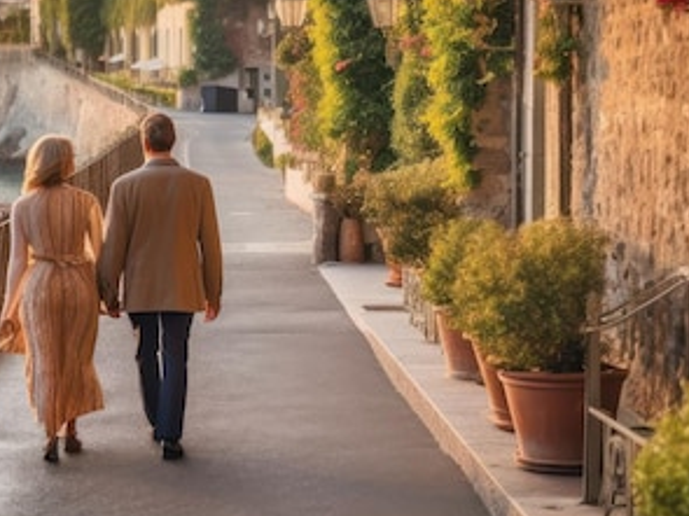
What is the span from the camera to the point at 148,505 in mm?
8456

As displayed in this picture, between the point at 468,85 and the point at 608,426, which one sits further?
the point at 468,85

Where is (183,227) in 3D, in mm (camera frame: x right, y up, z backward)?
(-808, 151, -9752)

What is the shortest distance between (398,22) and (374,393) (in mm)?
8021

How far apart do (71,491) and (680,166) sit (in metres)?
3.22

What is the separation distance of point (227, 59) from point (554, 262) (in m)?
65.3

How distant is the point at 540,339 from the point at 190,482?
5.89 feet

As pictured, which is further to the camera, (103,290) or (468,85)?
(468,85)

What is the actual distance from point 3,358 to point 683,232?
619 cm

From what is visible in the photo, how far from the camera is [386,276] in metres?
19.0

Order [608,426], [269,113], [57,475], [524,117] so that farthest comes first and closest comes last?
[269,113] → [524,117] → [57,475] → [608,426]

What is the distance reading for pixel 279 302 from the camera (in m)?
17.3

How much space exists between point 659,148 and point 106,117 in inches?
2425

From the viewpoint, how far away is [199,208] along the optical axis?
9.85 meters

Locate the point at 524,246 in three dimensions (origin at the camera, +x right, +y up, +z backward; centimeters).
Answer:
(80, 5, -872)

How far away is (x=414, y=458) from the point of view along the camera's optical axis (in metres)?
9.72

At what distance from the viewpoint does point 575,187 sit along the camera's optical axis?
478 inches

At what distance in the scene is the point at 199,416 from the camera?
1105 cm

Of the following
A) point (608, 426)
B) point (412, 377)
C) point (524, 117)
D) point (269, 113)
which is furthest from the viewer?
point (269, 113)

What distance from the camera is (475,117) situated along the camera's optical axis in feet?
53.7

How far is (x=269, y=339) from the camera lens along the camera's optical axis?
48.1ft

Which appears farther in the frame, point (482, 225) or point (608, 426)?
point (482, 225)

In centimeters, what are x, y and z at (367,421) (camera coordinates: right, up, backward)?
(13, -91, -1090)
